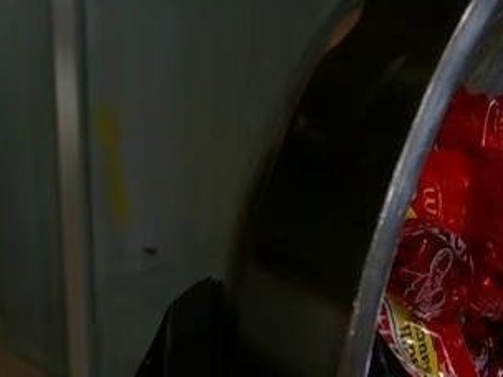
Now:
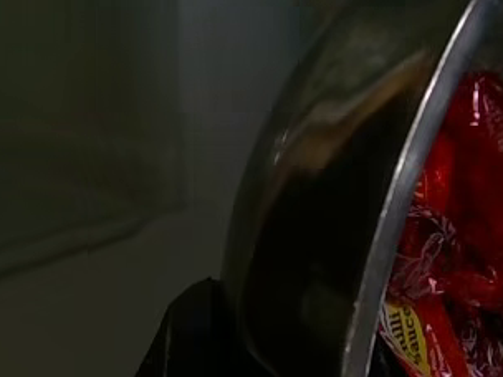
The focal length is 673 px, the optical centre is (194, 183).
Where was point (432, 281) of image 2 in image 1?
moved
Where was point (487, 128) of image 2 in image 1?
moved
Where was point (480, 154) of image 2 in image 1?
moved
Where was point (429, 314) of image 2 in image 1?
moved
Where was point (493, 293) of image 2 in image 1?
moved
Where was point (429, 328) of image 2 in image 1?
moved
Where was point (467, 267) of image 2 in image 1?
moved
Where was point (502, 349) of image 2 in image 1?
moved
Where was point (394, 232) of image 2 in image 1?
on the gripper
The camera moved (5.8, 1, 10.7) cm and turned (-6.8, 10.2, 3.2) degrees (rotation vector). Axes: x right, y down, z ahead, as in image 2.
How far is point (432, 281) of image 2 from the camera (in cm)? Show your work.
In image 1: it moved, so can't triangulate
Depth ≈ 12.9 cm
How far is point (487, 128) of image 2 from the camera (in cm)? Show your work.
In image 1: it moved, so can't triangulate
Depth ≈ 12.7 cm
